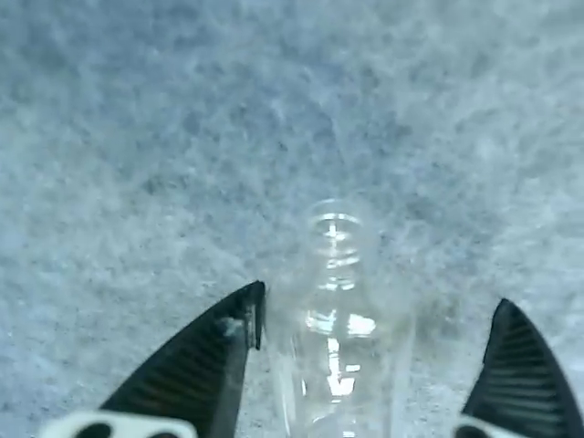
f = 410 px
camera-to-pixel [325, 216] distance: 0.121m.
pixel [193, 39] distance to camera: 0.100m.
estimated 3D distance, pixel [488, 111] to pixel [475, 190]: 0.021m.
